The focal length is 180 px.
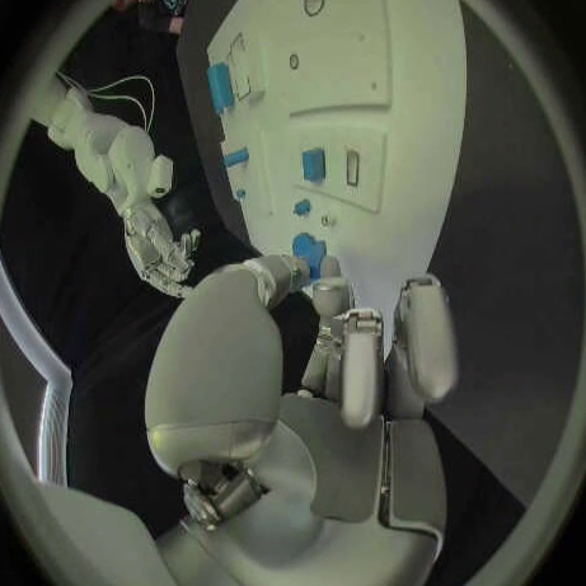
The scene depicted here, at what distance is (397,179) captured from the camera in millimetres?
105

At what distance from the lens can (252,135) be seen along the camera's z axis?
0.681 ft

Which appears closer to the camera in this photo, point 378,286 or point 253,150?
point 378,286

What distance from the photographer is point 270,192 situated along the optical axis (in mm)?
246

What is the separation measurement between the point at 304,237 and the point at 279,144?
102 millimetres

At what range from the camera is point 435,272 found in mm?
111

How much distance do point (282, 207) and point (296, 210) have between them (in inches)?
2.12

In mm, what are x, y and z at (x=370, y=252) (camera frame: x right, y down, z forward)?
(77, -33, 160)

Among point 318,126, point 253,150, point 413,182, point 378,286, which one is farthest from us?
point 253,150

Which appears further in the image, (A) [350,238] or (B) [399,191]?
(A) [350,238]

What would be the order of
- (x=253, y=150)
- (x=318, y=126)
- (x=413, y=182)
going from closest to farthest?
(x=413, y=182) → (x=318, y=126) → (x=253, y=150)

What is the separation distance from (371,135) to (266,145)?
14.9 centimetres

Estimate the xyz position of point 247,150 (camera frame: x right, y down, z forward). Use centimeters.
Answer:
(-6.9, -17.4, 22.3)

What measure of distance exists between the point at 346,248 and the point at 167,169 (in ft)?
0.957

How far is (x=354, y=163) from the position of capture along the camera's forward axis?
0.400ft

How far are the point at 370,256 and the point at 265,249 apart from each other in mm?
264

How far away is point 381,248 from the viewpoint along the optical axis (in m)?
0.147

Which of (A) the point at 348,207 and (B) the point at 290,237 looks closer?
(A) the point at 348,207

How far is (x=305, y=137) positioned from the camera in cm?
14.6

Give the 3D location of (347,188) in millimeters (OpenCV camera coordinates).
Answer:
(49, -75, 139)

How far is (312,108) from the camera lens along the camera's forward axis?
0.119m

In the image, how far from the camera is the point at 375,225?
0.141 m

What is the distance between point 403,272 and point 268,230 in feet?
0.805
